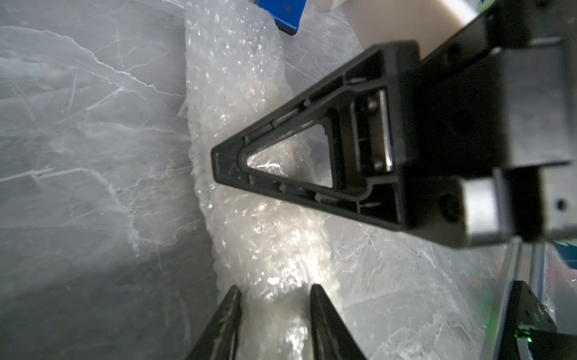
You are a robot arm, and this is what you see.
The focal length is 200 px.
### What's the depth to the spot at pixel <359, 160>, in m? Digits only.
0.086

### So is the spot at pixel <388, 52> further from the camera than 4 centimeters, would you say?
yes

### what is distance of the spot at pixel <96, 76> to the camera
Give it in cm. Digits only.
14.3

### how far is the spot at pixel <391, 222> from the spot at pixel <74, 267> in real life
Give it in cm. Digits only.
15.6

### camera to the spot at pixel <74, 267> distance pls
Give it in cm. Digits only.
10.5

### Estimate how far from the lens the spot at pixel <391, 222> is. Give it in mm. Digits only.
80

